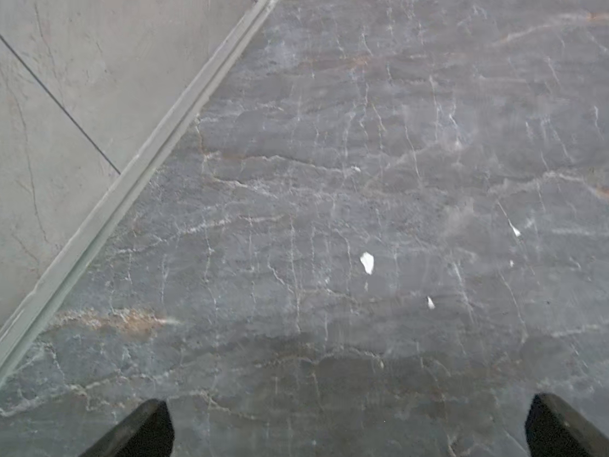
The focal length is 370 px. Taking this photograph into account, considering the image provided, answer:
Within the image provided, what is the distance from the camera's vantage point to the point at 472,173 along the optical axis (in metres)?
0.18

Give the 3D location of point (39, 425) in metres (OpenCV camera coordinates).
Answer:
(-0.108, 0.076, 0.170)

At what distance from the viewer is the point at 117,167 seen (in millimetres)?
324

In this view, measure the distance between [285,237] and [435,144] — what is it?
9.6 centimetres

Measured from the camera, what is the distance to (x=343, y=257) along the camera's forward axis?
0.18 metres

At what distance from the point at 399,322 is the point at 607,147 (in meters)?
0.14

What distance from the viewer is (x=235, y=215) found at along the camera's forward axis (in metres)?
0.21

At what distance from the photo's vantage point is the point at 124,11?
311 millimetres

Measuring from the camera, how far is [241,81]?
0.28m

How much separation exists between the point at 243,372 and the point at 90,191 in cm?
22.1

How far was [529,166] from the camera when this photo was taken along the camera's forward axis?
0.18 m

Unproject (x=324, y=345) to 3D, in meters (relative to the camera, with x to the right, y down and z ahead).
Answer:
(0.009, 0.046, 0.156)

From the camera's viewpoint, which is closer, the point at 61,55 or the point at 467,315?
the point at 467,315

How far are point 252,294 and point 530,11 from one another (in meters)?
0.27

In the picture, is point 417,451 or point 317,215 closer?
point 417,451

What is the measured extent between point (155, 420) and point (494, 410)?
0.362 feet

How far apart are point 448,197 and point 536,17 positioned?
167 millimetres

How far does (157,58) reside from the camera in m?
0.35

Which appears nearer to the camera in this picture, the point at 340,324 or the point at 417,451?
the point at 417,451

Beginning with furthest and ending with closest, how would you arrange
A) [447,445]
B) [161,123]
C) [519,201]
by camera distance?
[161,123] → [519,201] → [447,445]

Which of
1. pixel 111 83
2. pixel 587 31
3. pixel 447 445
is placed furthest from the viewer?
pixel 111 83

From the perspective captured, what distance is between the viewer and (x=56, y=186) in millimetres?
287

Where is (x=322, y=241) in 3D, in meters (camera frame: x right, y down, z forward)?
(0.010, 0.006, 0.184)
